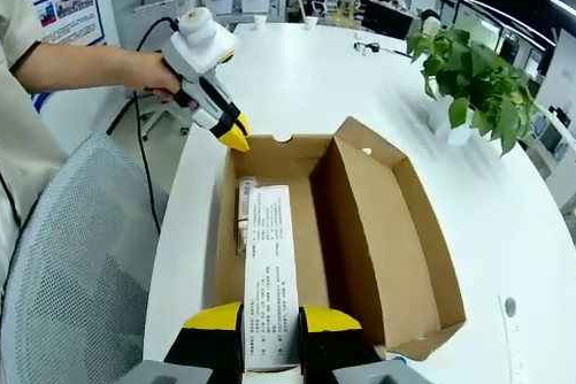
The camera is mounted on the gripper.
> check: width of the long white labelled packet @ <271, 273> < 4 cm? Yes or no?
yes
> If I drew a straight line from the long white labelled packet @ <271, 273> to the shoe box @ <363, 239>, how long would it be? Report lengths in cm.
15.8
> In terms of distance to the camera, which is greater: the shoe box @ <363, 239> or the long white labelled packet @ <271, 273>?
shoe box
